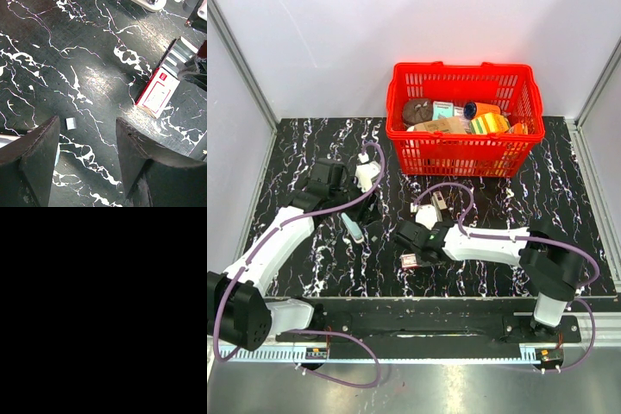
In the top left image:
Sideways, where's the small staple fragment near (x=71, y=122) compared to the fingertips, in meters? left by 0.025
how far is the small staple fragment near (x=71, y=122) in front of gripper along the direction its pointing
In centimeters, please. 7.7
